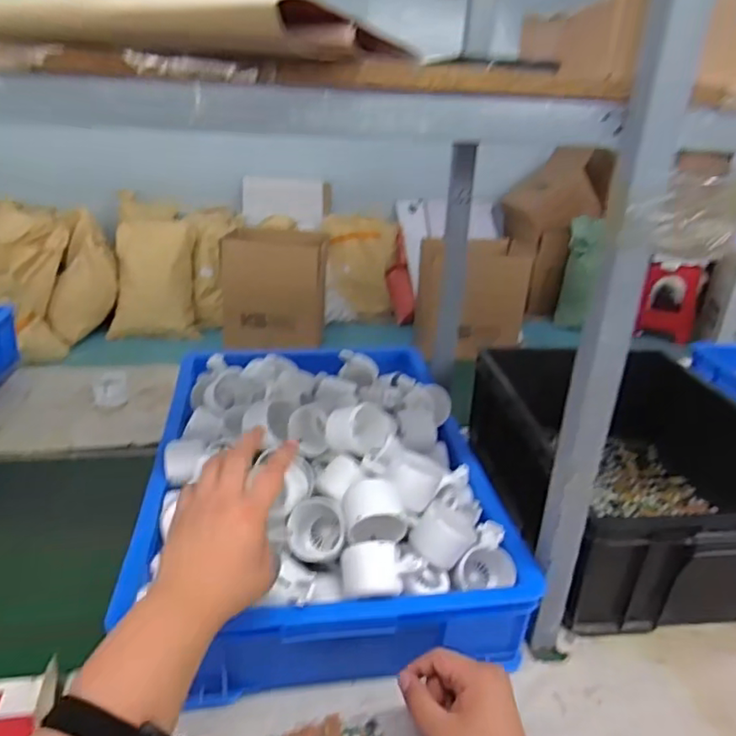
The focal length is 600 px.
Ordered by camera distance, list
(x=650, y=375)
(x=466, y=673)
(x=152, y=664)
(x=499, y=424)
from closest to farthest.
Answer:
(x=152, y=664) < (x=466, y=673) < (x=499, y=424) < (x=650, y=375)

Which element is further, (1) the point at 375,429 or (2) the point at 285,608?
(1) the point at 375,429

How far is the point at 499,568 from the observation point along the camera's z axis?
0.65m

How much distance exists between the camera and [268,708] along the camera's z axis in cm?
59.3

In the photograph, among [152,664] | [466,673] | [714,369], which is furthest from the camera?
[714,369]

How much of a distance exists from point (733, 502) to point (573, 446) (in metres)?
0.53

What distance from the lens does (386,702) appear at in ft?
2.00

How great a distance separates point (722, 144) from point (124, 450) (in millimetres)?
939

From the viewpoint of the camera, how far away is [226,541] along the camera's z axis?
1.593ft

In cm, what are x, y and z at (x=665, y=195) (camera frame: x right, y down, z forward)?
(22.1, -12.8, 44.3)

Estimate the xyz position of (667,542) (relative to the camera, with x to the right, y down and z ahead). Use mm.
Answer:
(321, 187, 640)

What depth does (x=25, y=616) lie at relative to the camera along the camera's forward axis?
95.3 centimetres

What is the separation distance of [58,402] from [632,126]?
102.8 centimetres

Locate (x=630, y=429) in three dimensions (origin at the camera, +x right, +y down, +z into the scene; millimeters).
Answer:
(489, 115, 1113)

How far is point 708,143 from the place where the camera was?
472mm

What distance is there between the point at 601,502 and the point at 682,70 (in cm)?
66.2

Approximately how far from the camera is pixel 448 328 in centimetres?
95.6

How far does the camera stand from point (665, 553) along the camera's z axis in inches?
25.62

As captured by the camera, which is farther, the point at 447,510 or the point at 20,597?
the point at 20,597

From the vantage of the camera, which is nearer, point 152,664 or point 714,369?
point 152,664

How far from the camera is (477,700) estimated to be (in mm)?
495

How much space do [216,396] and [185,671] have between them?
48.6 centimetres

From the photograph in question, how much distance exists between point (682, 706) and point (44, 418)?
1.01 metres
